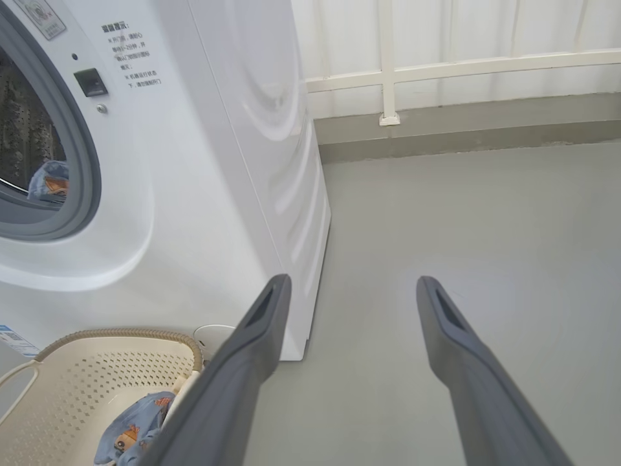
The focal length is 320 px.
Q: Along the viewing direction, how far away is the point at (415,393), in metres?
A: 0.446
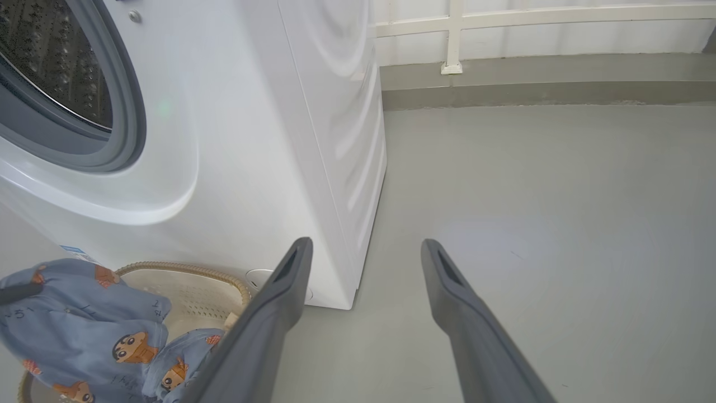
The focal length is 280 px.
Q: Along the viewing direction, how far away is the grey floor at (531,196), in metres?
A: 0.571
